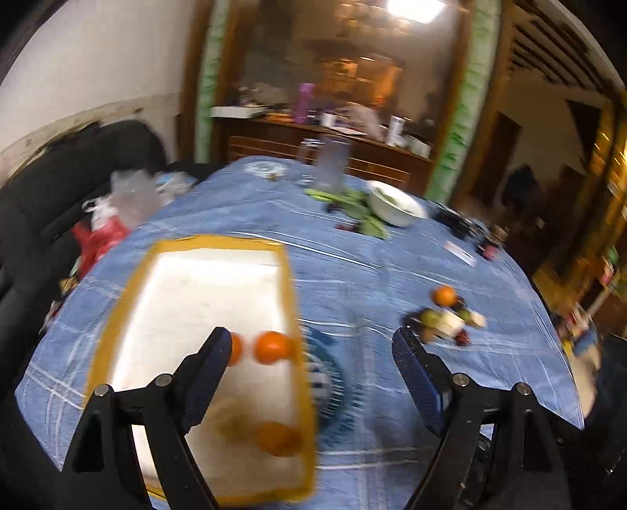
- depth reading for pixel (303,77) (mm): 1055
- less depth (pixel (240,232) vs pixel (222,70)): pixel (240,232)
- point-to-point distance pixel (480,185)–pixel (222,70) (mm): 4514
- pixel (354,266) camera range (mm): 374
